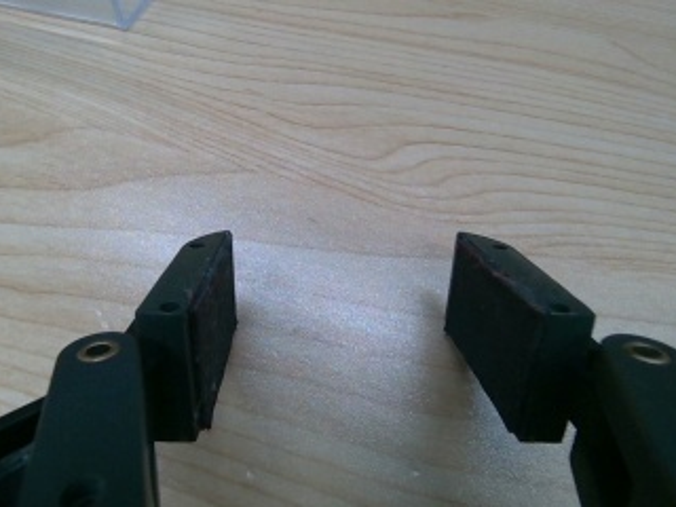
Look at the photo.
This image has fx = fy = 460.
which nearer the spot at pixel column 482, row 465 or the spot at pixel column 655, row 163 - the spot at pixel column 482, row 465
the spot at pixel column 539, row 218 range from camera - 13.0 centimetres
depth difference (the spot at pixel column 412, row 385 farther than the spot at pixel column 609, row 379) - 4.1 centimetres
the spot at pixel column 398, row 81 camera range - 15.3 centimetres
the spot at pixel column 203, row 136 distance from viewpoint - 13.6 centimetres
